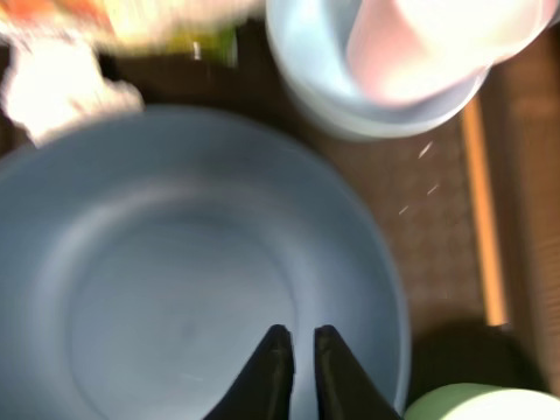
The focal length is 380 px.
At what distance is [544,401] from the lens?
0.549 ft

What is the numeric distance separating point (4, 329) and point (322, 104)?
0.183 metres

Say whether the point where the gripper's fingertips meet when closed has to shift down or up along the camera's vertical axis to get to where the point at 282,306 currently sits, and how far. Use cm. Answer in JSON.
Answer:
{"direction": "down", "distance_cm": 2.0}

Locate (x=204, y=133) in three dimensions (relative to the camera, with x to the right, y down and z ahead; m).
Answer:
(-0.037, -0.038, 0.190)

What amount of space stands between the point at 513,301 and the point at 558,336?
3.9cm

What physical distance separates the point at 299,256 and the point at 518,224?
0.476 ft

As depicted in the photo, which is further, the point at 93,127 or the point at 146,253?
the point at 146,253

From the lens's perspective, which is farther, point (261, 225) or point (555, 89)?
point (555, 89)

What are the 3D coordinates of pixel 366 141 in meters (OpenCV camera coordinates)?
(0.053, -0.042, 0.230)

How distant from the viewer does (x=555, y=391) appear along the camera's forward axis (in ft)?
0.744

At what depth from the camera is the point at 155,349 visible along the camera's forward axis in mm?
202

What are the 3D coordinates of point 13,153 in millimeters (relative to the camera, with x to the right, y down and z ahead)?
(-141, -30, 206)

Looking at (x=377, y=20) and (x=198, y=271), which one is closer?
(x=377, y=20)

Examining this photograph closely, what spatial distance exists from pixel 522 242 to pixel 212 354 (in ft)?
0.663

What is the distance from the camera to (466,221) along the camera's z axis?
232 mm

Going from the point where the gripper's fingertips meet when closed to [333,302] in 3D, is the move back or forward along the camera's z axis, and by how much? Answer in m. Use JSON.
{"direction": "forward", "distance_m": 0.116}

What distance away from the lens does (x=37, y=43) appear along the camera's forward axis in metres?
0.191

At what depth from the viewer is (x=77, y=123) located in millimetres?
188

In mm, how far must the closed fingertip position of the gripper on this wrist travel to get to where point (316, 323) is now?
122

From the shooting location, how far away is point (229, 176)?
0.211 m

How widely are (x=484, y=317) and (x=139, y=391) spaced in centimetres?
20.2

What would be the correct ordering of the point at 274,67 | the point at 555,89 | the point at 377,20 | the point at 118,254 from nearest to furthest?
1. the point at 377,20
2. the point at 118,254
3. the point at 274,67
4. the point at 555,89

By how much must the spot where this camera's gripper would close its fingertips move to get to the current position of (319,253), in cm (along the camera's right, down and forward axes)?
(1.8, -0.9, 11.9)

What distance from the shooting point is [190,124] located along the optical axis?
186mm

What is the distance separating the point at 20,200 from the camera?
176 mm

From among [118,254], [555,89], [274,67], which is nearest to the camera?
[118,254]

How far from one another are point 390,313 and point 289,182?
83mm
